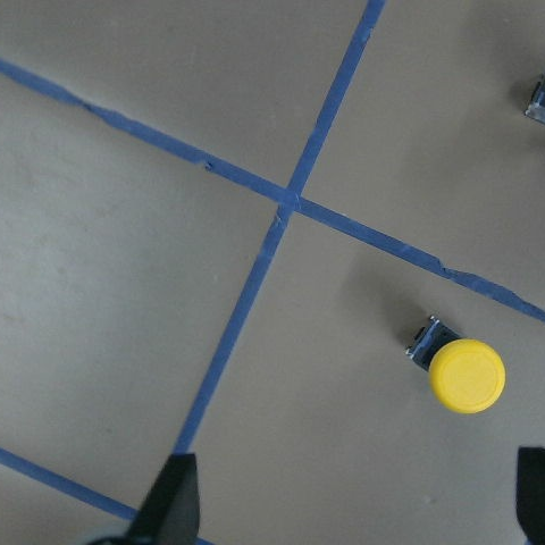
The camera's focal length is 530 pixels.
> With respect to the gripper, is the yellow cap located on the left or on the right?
right
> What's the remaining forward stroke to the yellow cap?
12 cm
